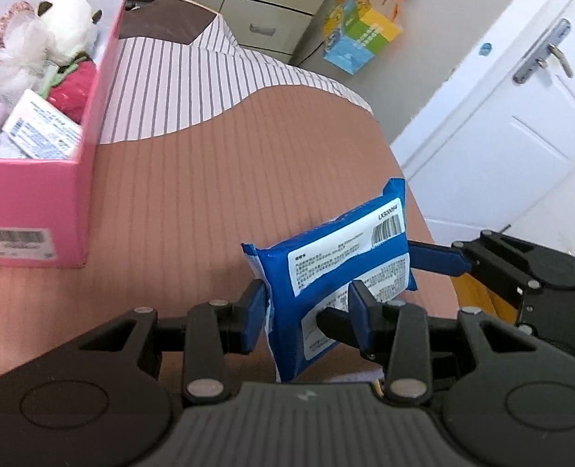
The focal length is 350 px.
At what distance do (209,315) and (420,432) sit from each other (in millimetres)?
69

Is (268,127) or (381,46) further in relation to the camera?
(381,46)

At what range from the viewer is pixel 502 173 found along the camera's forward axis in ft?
3.257

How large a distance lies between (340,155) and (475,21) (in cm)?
50.7

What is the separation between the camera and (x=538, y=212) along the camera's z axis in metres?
1.235

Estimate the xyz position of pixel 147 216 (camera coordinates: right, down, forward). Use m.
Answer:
(-0.108, -0.012, 0.250)

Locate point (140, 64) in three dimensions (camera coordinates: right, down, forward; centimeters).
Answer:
(-17.2, -18.9, 33.6)

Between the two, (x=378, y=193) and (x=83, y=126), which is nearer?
(x=83, y=126)

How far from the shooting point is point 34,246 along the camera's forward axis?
0.161 m

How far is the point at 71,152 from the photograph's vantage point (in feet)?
0.700

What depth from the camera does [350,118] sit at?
47.4 cm

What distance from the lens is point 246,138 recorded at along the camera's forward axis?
349 mm

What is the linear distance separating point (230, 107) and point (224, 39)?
230mm

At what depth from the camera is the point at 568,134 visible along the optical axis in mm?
851

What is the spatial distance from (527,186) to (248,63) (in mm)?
1181

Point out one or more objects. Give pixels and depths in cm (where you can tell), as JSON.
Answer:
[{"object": "white-and-grey striped sheet", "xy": [171, 88], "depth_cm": 33.9}, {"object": "brown ribbed bedspread", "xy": [189, 199], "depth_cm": 27.7}, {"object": "white labelled pack", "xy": [44, 132], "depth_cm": 20.7}, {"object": "open pink cardboard box", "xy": [82, 181]}]

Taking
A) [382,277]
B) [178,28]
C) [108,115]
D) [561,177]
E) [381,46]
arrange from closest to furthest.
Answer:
[382,277]
[108,115]
[178,28]
[381,46]
[561,177]

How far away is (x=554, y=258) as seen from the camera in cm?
16.8
